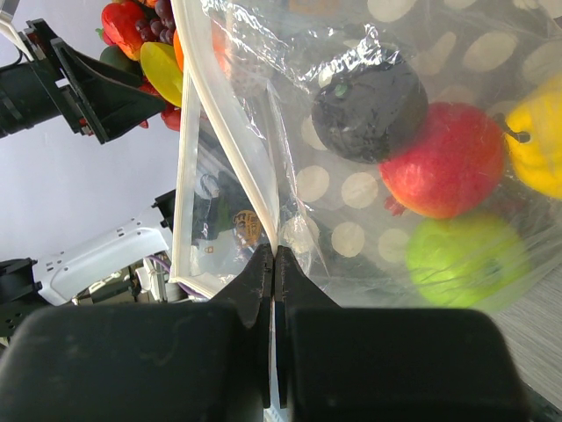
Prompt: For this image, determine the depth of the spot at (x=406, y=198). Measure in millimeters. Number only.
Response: 202

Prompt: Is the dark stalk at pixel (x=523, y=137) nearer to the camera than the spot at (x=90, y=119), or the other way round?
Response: dark stalk at pixel (x=523, y=137)

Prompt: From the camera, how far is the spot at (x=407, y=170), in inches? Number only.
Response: 7.7

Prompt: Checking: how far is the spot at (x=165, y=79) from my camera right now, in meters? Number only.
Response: 0.423

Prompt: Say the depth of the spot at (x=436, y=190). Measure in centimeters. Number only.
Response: 19.2

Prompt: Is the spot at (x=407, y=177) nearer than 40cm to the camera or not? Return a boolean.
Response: true

